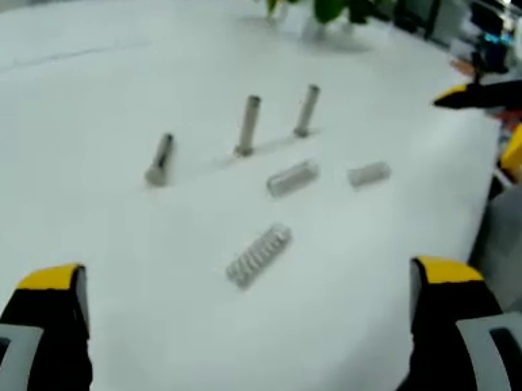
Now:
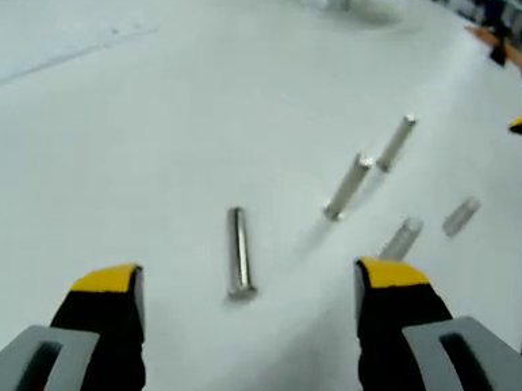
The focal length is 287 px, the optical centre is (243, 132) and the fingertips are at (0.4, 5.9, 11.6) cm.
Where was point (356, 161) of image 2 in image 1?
[253, 99]
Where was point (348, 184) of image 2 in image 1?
[247, 121]
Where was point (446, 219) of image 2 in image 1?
[350, 172]
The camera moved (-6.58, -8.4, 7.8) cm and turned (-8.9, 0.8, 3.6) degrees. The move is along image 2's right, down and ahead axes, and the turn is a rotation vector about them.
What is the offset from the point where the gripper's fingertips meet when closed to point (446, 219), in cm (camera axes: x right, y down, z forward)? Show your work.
In image 1: (350, 172)
Lens distortion: too large to triangulate
Depth: about 19.1 cm
Right of the camera: about 17.3 cm
Down from the camera: about 7.4 cm
From the fingertips = (right, down, depth) - fingertips = (17.3, 7.4, 19.1) - (0.4, 5.9, 11.6) = (16.9, 1.5, 7.5) cm
Would closing now pinch that exact spot? no
